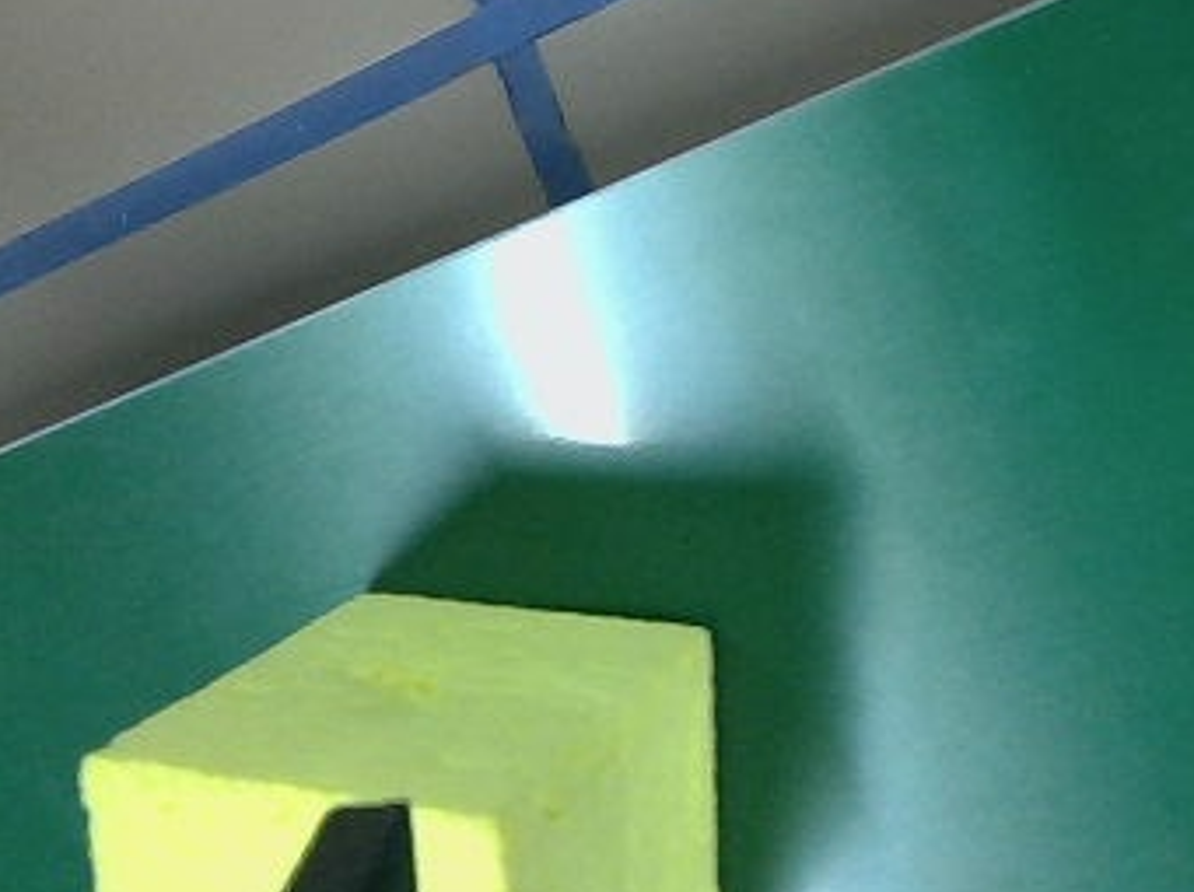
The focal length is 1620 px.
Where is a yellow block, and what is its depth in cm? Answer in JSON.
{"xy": [544, 739], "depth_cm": 20.6}
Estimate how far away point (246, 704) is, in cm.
22.0
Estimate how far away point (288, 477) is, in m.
0.26
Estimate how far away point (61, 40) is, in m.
0.34
